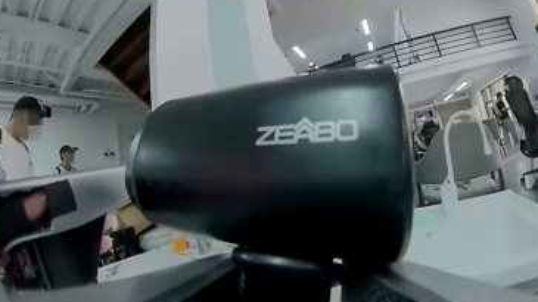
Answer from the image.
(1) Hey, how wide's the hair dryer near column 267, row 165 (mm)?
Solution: 74 millimeters
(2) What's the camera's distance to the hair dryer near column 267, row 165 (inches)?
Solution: 3.2 inches
